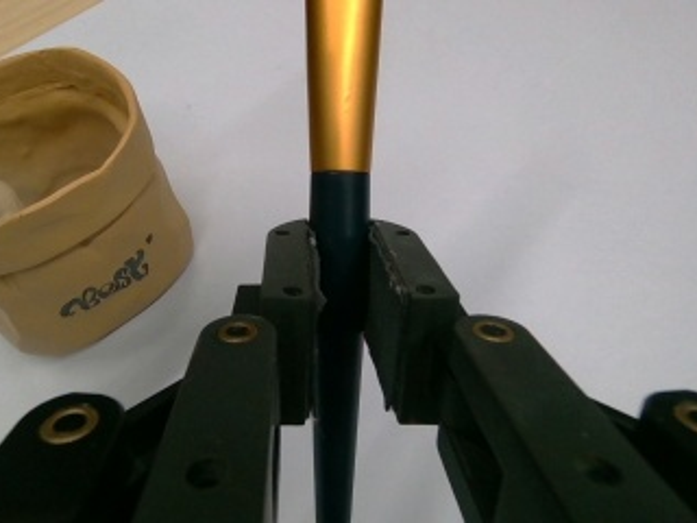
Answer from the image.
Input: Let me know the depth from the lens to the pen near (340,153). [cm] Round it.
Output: Estimated at 8 cm.
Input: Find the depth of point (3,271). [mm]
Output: Maybe 123 mm.
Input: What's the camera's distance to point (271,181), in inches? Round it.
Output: It's about 9 in away.
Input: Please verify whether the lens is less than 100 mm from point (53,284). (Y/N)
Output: N
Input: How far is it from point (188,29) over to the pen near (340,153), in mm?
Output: 232 mm
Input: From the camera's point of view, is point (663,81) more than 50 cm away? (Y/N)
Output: N
